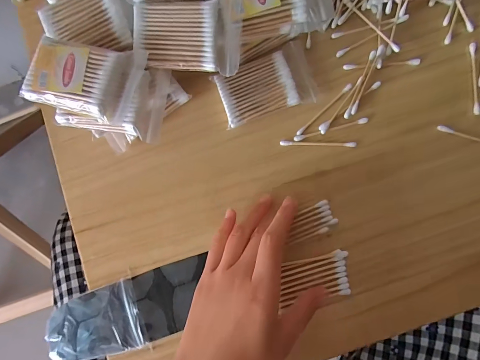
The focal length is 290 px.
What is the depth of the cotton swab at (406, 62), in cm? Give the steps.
Opposite edges: (343, 68), (420, 61)
Physical size ≈ 7.6 cm
Size in pixels = sqrt((420 - 343)^2 + (68 - 61)^2) = 77 px
Distance = focal length * physical size / size in pixels = 290 * 7.6 / 77 = 28.6 cm
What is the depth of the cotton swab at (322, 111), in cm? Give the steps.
Opposite edges: (297, 135), (352, 84)
Physical size ≈ 7.3 cm
Size in pixels = sqrt((352 - 297)^2 + (135 - 84)^2) = 75 px
Distance = focal length * physical size / size in pixels = 290 * 7.3 / 75 = 28.2 cm
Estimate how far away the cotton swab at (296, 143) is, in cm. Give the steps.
Opposite edges: (279, 143), (356, 144)
Physical size ≈ 7.5 cm
Size in pixels = sqrt((356 - 279)^2 + (144 - 143)^2) = 77 px
Distance = focal length * physical size / size in pixels = 290 * 7.5 / 77 = 28.2 cm
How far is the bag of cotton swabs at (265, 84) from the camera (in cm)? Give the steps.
Opposite edges: (220, 98), (310, 69)
Physical size ≈ 9.3 cm
Size in pixels = sqrt((310 - 220)^2 + (98 - 69)^2) = 95 px
Distance = focal length * physical size / size in pixels = 290 * 9.3 / 95 = 28.4 cm
